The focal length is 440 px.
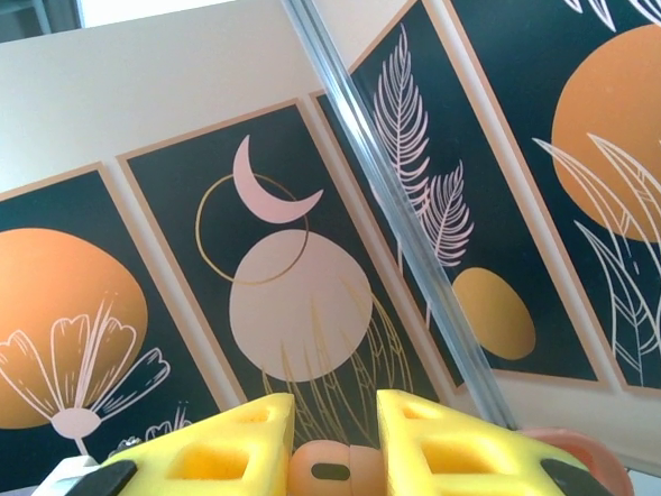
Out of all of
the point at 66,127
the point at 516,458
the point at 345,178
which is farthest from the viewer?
the point at 345,178

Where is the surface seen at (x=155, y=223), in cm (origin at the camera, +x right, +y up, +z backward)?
(-26.6, 3.7, -67.1)

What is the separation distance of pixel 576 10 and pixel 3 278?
0.763 metres

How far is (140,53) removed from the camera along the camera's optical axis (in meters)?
0.697

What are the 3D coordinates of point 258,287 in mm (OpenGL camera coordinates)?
(-117, -65, -724)

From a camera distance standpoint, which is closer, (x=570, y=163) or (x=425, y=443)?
(x=425, y=443)

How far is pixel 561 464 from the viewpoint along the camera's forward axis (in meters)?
0.061

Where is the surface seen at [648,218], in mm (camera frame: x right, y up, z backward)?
(357, 33, -496)

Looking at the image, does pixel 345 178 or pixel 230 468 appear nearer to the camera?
pixel 230 468

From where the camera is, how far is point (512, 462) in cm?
6.2

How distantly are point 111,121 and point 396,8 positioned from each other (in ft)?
1.514

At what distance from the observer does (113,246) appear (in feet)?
2.111

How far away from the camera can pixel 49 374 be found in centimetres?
58.7

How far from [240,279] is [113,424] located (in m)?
0.271

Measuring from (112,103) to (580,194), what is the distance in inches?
26.44

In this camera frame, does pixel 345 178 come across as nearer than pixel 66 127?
No

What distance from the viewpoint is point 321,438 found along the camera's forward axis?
0.726m

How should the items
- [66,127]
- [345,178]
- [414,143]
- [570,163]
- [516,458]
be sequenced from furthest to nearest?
[345,178] → [414,143] → [66,127] → [570,163] → [516,458]

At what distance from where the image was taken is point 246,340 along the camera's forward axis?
702mm

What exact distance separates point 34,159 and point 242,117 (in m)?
0.317

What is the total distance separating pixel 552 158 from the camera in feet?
1.835

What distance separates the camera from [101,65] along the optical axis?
671mm

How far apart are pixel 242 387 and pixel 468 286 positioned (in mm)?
425
